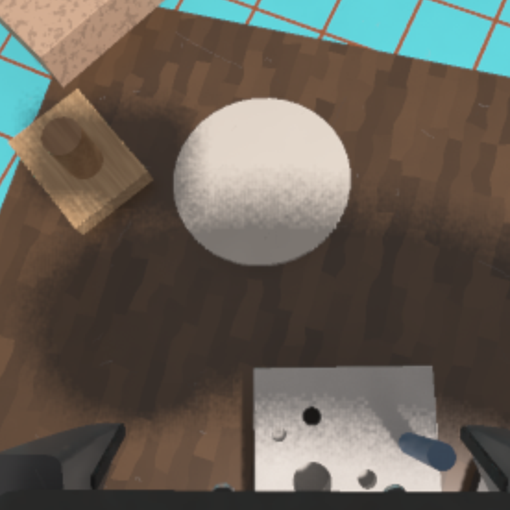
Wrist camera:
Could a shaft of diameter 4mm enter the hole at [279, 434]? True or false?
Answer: True.
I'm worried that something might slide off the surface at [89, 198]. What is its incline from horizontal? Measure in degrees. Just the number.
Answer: 0
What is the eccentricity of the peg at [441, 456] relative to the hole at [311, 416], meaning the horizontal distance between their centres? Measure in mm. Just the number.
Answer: 43
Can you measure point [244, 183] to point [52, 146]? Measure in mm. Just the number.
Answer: 95
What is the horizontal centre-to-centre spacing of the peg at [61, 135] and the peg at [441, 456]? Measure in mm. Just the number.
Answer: 213
